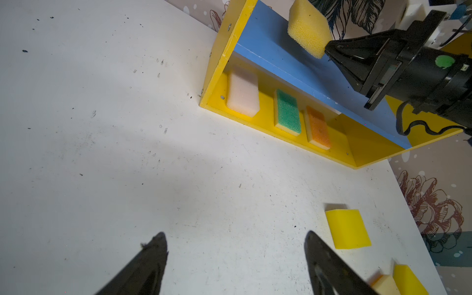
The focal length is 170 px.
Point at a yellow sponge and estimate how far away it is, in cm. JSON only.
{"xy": [349, 235], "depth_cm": 33.8}
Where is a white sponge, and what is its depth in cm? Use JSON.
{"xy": [243, 90], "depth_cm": 36.7}
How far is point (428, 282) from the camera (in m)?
0.445
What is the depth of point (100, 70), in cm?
27.6
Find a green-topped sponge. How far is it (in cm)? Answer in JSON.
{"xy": [286, 108], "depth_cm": 42.8}
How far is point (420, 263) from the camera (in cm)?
46.4
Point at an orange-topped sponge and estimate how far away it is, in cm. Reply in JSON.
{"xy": [315, 123], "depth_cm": 46.3}
